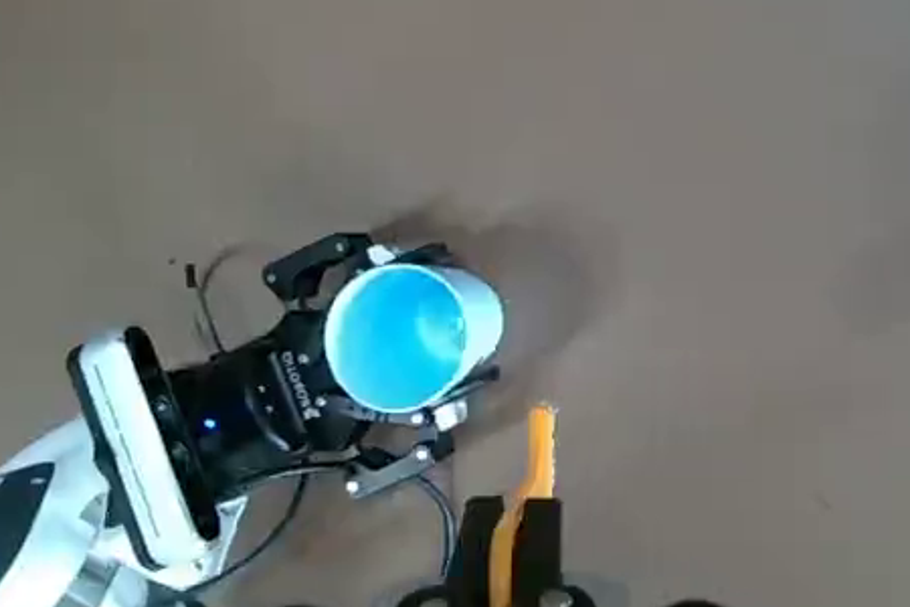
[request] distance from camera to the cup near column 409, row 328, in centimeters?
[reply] 40.9 centimeters
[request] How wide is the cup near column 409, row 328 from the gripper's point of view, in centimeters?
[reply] 9.0 centimeters
